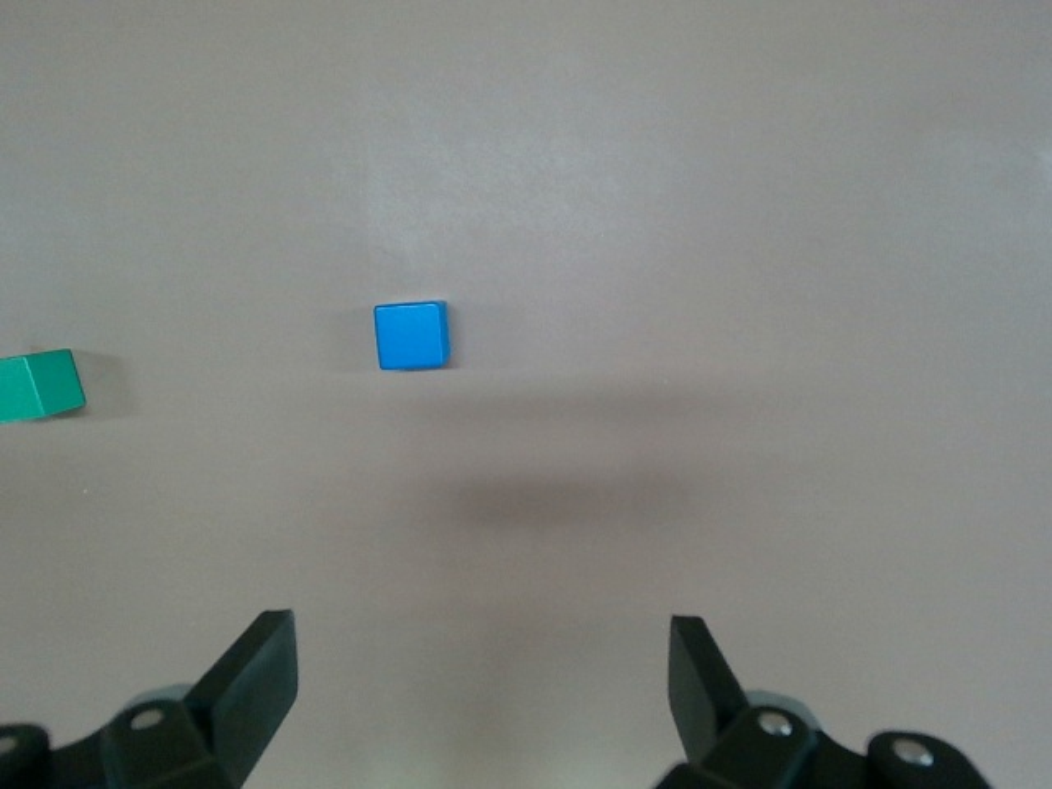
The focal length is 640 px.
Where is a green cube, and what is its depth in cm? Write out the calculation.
Location: (41, 387)
Edge pixels: (34, 354), (44, 418)
Size in the image = sqrt((44 - 34)^2 + (418 - 354)^2) = 65 px
Actual size ≈ 5.1 cm
Distance from the camera = focal length * actual size / size in the image = 640 * 5.1 / 65 = 50.2 cm
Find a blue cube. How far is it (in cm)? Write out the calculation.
Location: (408, 337)
Edge pixels: (374, 339), (450, 334)
Size in the image = sqrt((450 - 374)^2 + (339 - 334)^2) = 76 px
Actual size ≈ 5.7 cm
Distance from the camera = focal length * actual size / size in the image = 640 * 5.7 / 76 = 48.0 cm
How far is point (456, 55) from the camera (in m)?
0.492
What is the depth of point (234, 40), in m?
0.490
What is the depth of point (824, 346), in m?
0.535
